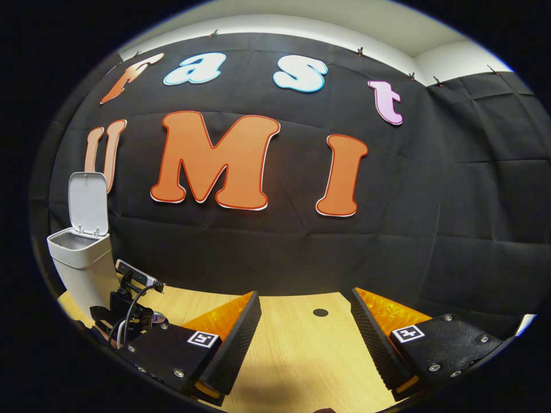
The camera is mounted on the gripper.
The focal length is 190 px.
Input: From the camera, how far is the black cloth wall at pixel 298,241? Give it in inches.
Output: 23.2 inches, roughly.
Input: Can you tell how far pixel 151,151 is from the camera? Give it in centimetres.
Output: That's 46.4 centimetres.
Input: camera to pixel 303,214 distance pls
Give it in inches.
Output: About 22.6 inches from the camera.
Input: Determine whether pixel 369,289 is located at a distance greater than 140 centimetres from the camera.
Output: No
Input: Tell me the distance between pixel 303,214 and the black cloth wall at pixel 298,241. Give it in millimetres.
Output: It's about 104 millimetres.
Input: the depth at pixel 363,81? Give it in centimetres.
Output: Estimated at 56.2 centimetres.
